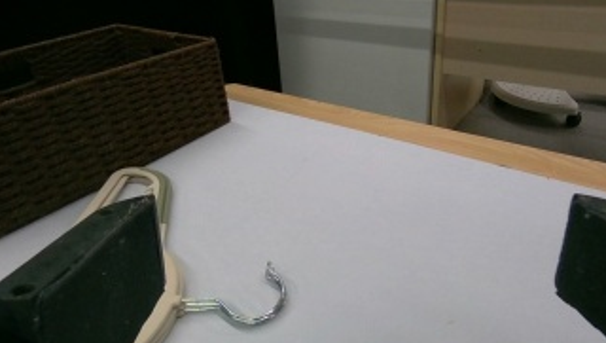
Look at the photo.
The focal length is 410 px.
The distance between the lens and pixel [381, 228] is 37 centimeters.
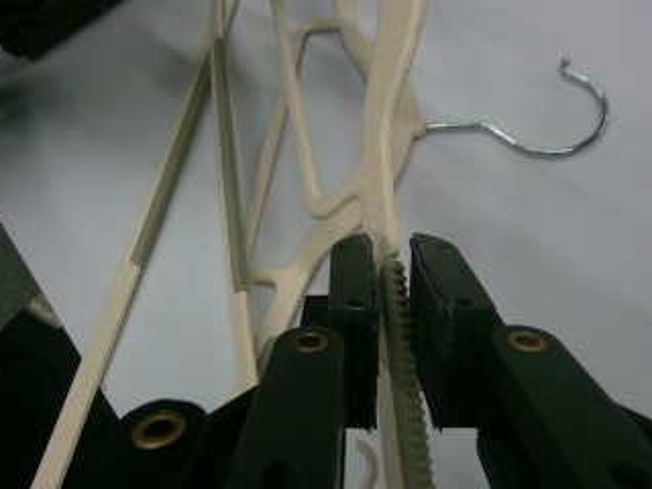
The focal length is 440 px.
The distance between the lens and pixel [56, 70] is 29 centimeters.
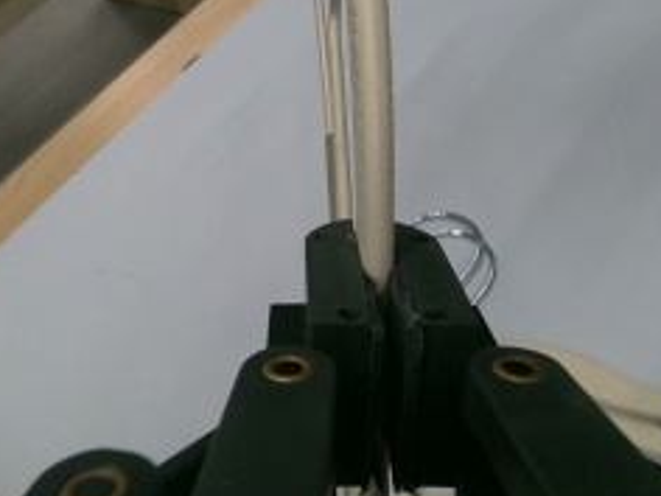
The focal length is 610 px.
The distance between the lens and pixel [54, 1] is 212 centimeters.
